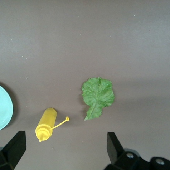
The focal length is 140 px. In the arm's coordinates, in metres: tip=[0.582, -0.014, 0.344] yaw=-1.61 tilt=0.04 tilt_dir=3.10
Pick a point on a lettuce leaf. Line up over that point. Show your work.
Lettuce leaf: at (97, 96)
Going straight down, the gripper lands at: (73, 86)
Gap right in the picture: about 0.088 m
Gap up in the picture: about -0.039 m
Picture right, in the arm's axes = (cos(yaw), sin(yaw)) = (cos(-1.61), sin(-1.61)) = (-0.039, -0.999)
Picture up, in the arm's axes = (-sin(yaw), cos(yaw)) = (0.999, -0.039)
Move = gap right * picture right + gap up * picture up = 0.088 * (-0.039, -0.999) + (-0.039) * (0.999, -0.039) = (-0.042, -0.086) m
Goal = tip + move = (0.582, -0.014) + (-0.042, -0.086) = (0.540, -0.100) m
Length of the move = sqrt((-0.042)^2 + (-0.086)^2) = 0.096 m
Lined up to begin with (within 0.02 m)? 0.096 >= 0.02, so no
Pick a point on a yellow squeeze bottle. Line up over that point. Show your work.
Yellow squeeze bottle: at (46, 124)
Going straight down, the gripper lands at: (73, 86)
Gap right in the picture: about -0.076 m
Gap up in the picture: about -0.088 m
Picture right, in the arm's axes = (cos(yaw), sin(yaw)) = (cos(-1.61), sin(-1.61)) = (-0.039, -0.999)
Picture up, in the arm's axes = (-sin(yaw), cos(yaw)) = (0.999, -0.039)
Move = gap right * picture right + gap up * picture up = -0.076 * (-0.039, -0.999) + (-0.088) * (0.999, -0.039) = (-0.085, 0.079) m
Goal = tip + move = (0.582, -0.014) + (-0.085, 0.079) = (0.497, 0.065) m
Length of the move = sqrt((-0.085)^2 + 0.079^2) = 0.116 m
Lined up to begin with (within 0.02 m)? 0.116 >= 0.02, so no
